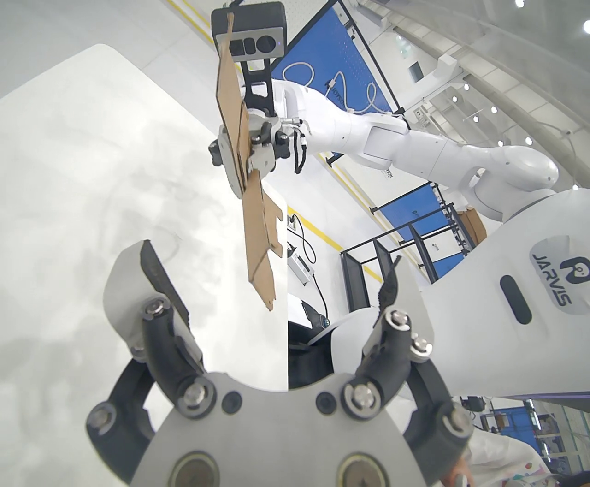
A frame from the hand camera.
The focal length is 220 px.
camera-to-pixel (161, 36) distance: 163.1 cm.
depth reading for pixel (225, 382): 6.1 cm.
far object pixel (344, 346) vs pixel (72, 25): Pixel (72, 25).
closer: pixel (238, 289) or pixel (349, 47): Pixel (238, 289).
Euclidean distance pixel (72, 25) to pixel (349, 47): 245.2 cm.
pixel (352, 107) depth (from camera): 275.4 cm.
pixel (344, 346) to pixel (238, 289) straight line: 34.3 cm.
